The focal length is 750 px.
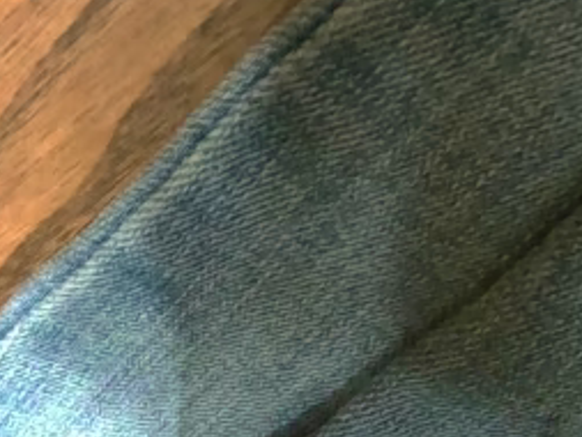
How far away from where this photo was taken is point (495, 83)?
0.076 meters

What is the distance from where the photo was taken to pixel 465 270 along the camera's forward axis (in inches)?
3.37

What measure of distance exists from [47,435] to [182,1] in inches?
2.81

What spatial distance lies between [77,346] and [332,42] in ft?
0.192

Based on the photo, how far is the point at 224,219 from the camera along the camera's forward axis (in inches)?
3.62

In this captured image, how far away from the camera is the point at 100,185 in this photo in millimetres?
100

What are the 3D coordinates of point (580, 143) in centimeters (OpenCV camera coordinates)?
(3.0, -0.8, 7.6)

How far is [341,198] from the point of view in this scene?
8.6 centimetres

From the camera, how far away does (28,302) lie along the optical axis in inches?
4.29

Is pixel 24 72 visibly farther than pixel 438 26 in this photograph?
Yes

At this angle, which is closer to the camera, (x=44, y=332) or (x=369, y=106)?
(x=369, y=106)

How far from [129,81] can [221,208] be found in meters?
0.019

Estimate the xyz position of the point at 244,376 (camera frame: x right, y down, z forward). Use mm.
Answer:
(-6, 21, 101)

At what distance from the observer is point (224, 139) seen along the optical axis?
8.8 centimetres

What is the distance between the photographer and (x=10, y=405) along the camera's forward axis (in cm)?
11.6

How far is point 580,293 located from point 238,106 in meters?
0.044

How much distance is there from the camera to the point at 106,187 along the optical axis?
0.328 feet

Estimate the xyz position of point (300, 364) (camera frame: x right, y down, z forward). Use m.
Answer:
(0.001, 0.019, 0.097)

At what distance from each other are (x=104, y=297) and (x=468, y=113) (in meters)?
0.055
